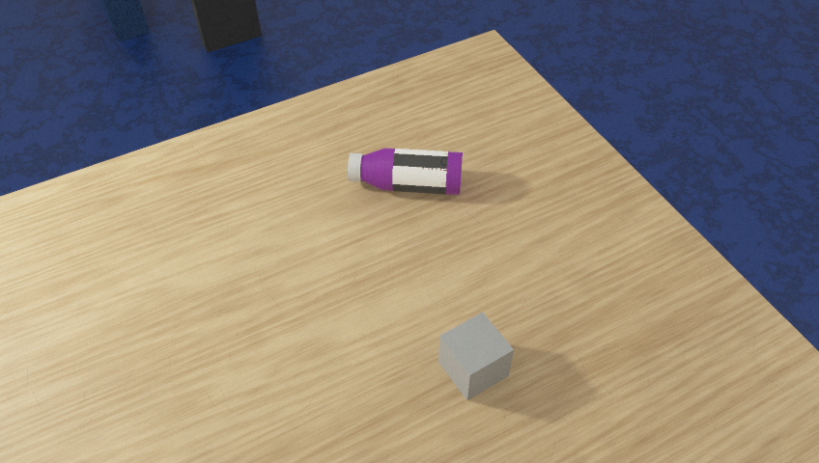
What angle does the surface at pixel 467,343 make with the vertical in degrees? 90°.
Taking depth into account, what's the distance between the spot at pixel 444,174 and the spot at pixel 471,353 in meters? 0.215 metres.
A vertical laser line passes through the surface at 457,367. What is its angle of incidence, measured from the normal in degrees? 89°.
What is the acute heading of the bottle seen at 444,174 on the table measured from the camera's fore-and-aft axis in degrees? 84°.
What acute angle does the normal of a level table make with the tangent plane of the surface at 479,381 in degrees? 0°.
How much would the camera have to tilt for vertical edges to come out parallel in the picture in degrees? 50°.
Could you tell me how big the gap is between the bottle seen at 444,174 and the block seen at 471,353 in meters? 0.166 metres.
